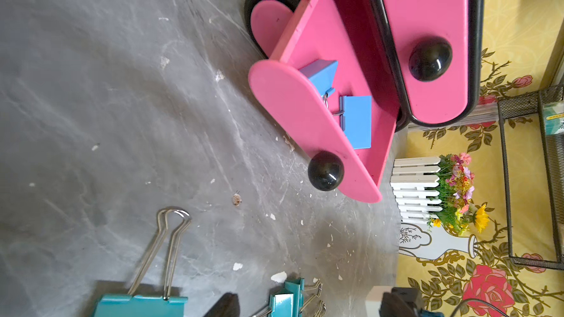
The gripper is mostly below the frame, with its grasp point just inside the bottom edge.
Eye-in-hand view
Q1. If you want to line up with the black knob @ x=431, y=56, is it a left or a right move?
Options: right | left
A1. right

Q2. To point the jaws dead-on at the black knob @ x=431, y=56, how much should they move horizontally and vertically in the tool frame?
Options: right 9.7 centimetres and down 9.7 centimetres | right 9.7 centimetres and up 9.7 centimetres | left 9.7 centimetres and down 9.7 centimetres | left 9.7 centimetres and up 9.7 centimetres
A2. right 9.7 centimetres and up 9.7 centimetres

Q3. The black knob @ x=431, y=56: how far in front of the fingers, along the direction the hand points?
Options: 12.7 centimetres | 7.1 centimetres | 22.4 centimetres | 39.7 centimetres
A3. 12.7 centimetres

